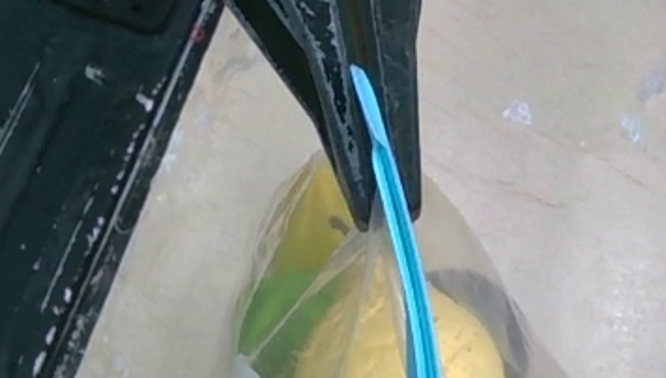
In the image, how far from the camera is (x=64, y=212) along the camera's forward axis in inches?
16.78

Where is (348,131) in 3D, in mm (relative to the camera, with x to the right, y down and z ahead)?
(4, -11, 158)

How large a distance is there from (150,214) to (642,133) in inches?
11.22

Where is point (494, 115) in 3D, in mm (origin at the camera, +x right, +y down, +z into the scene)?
(95, -43, 470)

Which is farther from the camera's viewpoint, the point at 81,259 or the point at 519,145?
the point at 519,145

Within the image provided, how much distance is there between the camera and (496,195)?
1.476 ft

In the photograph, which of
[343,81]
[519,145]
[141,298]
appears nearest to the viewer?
[343,81]

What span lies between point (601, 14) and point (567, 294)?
0.623ft

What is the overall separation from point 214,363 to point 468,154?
0.18 m

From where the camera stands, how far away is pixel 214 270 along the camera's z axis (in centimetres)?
42.3

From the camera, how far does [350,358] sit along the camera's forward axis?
0.786 ft

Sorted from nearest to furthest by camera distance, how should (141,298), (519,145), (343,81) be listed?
(343,81) < (141,298) < (519,145)

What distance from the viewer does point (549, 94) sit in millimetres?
478

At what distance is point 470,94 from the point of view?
0.47 metres

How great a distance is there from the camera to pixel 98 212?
1.406ft

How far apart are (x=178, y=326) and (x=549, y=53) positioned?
0.27 m

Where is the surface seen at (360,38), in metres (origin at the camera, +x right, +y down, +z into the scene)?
(0.006, -0.028, 0.154)

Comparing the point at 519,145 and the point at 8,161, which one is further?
the point at 519,145

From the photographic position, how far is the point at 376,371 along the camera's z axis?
237 millimetres

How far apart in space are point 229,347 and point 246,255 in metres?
0.05

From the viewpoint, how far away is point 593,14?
504 millimetres

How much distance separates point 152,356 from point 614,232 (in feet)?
0.84
